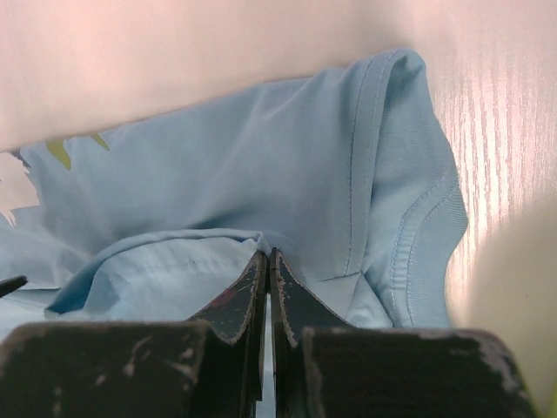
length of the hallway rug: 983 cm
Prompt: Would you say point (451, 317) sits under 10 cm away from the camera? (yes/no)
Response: No.

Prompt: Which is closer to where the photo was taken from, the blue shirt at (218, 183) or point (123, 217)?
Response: The blue shirt at (218, 183) sits closer.

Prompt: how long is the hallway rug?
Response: 983 cm

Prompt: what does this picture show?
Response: a black gripper over a light blue piece of clothing with stitched hems, lying on a pale surface.

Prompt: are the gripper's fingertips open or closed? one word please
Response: closed

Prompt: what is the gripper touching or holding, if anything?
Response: light blue fabric

